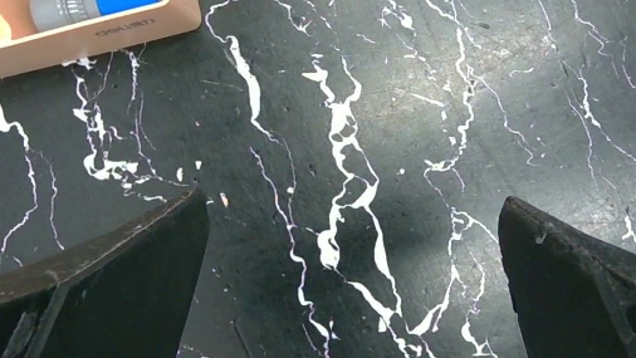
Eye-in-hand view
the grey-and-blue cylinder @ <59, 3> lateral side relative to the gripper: left
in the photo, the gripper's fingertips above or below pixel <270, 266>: above
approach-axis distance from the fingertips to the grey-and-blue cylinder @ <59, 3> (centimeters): 13.1
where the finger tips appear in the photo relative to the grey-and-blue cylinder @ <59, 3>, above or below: below
